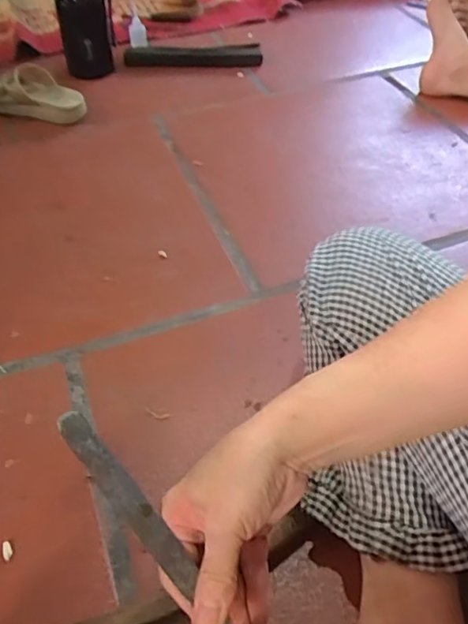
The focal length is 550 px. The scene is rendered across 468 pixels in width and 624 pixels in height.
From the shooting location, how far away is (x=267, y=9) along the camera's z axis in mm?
1390

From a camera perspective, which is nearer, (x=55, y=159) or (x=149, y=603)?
(x=149, y=603)

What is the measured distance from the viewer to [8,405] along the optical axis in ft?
2.029

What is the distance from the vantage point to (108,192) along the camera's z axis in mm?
861

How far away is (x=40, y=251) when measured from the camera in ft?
2.592

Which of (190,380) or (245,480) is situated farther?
(190,380)

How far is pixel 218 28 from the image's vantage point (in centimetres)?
130.5

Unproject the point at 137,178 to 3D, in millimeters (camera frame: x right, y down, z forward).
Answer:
(-156, -217, 877)

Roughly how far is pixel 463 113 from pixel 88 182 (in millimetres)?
732

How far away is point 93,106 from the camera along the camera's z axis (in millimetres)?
1001

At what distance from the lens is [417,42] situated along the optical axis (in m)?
1.328

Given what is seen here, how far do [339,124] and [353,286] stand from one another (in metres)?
0.623

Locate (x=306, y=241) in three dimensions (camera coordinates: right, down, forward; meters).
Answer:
(0.111, -0.108, 0.833)

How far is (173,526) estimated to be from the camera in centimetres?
33.5

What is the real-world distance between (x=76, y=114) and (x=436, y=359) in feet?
2.891

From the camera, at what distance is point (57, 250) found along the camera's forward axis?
0.795 meters

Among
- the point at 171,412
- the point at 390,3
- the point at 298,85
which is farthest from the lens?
the point at 390,3

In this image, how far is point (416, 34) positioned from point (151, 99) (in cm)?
74.9

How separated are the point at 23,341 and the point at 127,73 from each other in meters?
0.659

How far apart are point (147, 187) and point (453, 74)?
692 mm

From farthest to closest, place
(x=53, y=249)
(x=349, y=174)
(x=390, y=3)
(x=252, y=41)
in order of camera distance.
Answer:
(x=390, y=3) → (x=252, y=41) → (x=349, y=174) → (x=53, y=249)

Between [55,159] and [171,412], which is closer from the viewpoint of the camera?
[171,412]

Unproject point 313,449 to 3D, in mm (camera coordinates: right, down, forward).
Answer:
(48, 82, 332)
